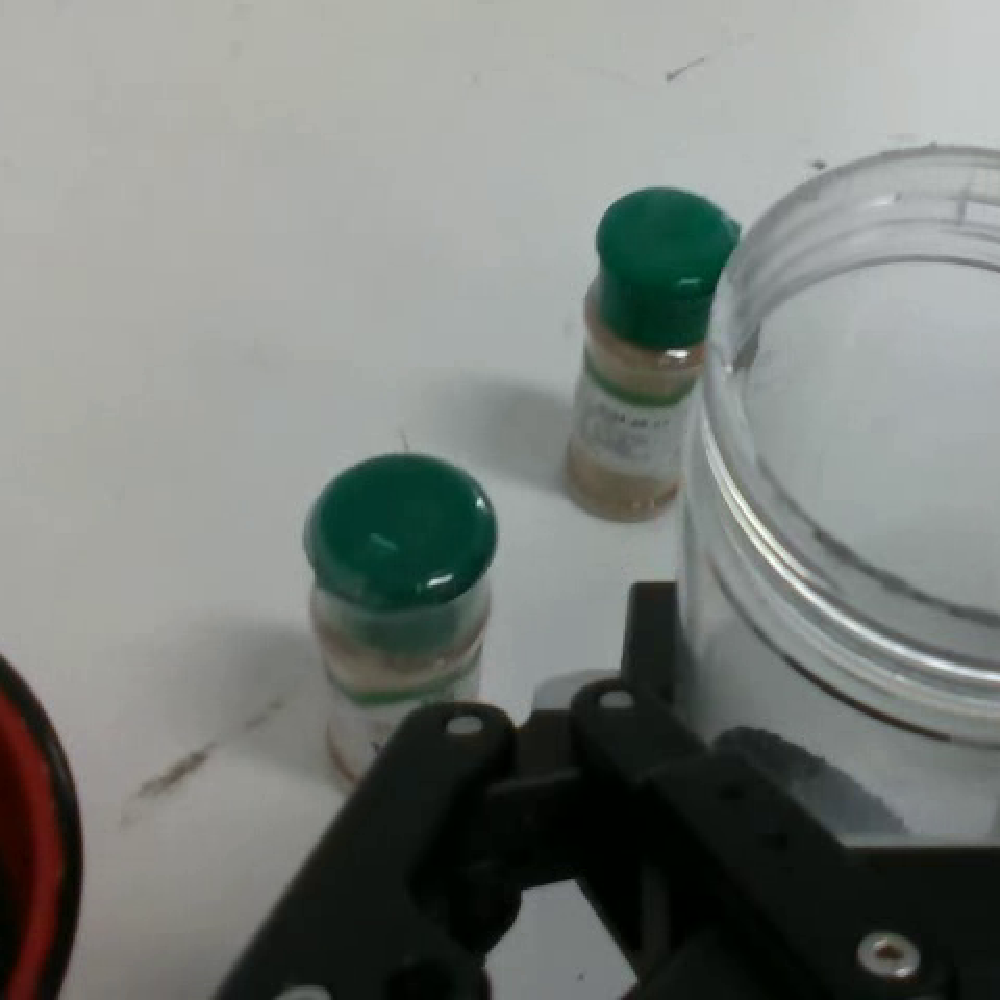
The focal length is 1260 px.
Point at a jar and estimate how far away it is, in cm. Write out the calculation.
Pixel: (401, 530)
Edges: (313, 621), (488, 606)
Span in the image = √((488 - 313)² + (621 - 606)²) = 176 px
Real span ≈ 3.6 cm
Depth = focal length × real span / span in the image = 1260 × 3.6 / 176 = 25.8 cm
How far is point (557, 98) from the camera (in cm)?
48.3
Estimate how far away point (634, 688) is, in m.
0.146
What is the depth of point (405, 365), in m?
0.401
